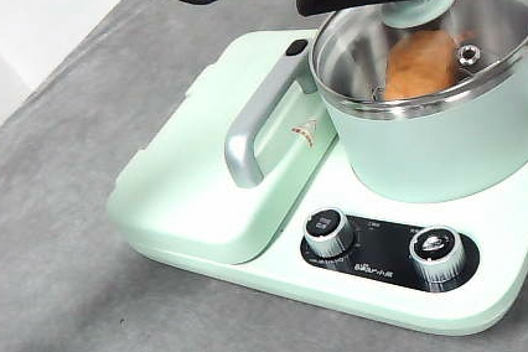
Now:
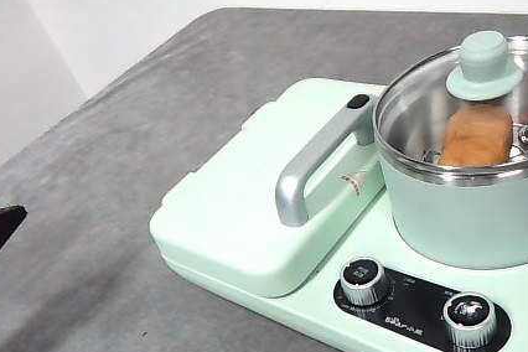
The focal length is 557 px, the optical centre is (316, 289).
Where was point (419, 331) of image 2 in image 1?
[389, 273]
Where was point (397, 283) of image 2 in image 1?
[362, 228]
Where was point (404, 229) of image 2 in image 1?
[362, 173]
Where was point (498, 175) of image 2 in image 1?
[446, 100]
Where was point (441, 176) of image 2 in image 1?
[390, 112]
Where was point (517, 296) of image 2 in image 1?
[481, 223]
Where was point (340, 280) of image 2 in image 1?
[304, 235]
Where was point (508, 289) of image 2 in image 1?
[472, 217]
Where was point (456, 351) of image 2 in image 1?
[429, 287]
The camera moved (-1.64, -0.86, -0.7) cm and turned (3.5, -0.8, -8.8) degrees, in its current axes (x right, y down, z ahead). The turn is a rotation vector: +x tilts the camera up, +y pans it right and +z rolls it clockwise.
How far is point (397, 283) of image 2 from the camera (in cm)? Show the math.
Match in image 1: (362, 228)
Lens distortion: small
With the camera's turn undone = (362, 228) rotated by (-3.5, 0.8, 8.8) degrees = (376, 270)
Shift in x = 376 - 397 = -21 px
Pixels from centre = 376 - 316 = 60 px
Depth = (focal length * move right - pixels from centre * move ahead) / shift = (557 * (-1.64) - 60 * (-0.7)) / (-21) = (-913.48 - (-42)) / (-21) = -871.48 / (-21) = 41.5 cm
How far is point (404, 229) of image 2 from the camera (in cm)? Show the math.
Match in image 1: (362, 173)
Lens distortion: small
With the camera's turn undone = (362, 173) rotated by (-3.5, 0.8, 8.8) degrees = (384, 217)
Shift in x = 384 - 404 = -20 px
Pixels from centre = 384 - 316 = 68 px
Depth = (focal length * move right - pixels from centre * move ahead) / shift = (557 * (-1.64) - 68 * (-0.7)) / (-20) = (-913.48 - (-47.6)) / (-20) = -865.88 / (-20) = 43.3 cm
